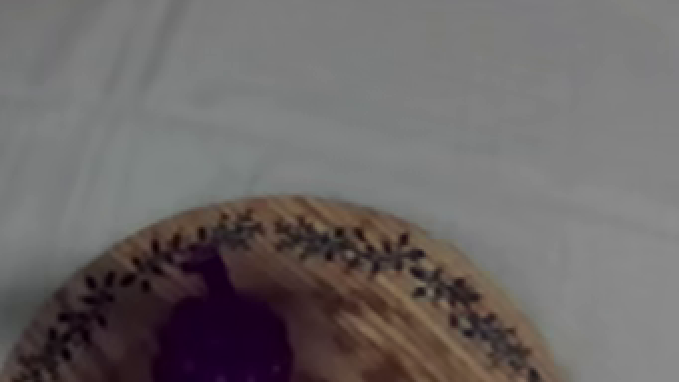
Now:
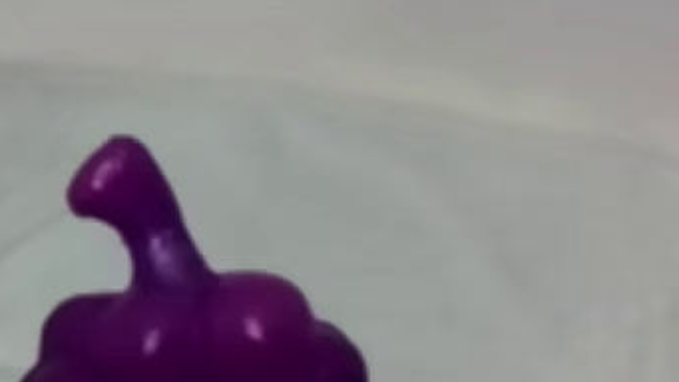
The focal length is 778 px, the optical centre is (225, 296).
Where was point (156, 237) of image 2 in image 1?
moved
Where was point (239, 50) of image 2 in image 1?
out of view
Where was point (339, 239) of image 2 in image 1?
[641, 72]
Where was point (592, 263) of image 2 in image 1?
out of view
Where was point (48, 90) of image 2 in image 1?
out of view
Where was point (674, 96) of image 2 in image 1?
out of view
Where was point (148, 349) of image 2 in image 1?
moved
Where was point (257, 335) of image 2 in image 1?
moved
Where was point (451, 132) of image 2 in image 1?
out of view
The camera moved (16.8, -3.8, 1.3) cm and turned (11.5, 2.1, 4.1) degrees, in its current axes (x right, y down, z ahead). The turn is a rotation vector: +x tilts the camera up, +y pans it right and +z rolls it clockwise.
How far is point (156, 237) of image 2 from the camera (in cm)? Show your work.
Same point in image 1: it moved, so can't triangulate
Depth ~ 10.9 cm
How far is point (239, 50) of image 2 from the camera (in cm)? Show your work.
Same point in image 1: out of view, so can't triangulate
Depth ~ 45.3 cm
